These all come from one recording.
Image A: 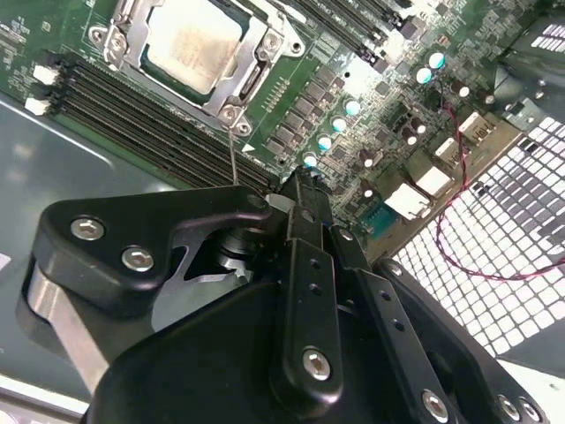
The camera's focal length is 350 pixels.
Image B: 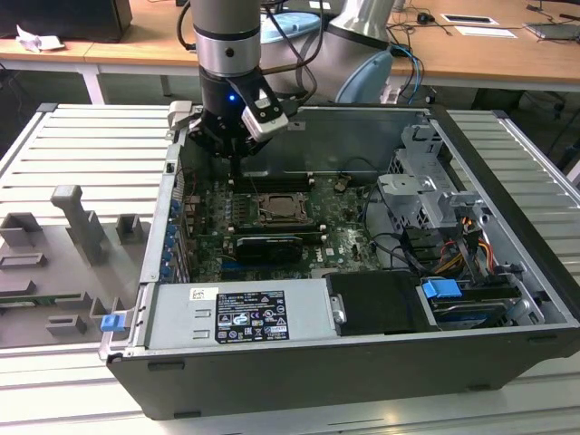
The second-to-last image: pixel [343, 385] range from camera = 2.4 inches.
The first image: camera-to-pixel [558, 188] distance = 5.8 inches.
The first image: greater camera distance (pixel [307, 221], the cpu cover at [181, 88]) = The cpu cover at [181, 88].
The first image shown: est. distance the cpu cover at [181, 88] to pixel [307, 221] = 5.1 inches.
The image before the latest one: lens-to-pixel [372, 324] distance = 3.2 inches.
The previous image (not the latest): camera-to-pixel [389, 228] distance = 9.2 inches.
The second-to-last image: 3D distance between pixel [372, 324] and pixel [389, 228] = 6.3 inches.
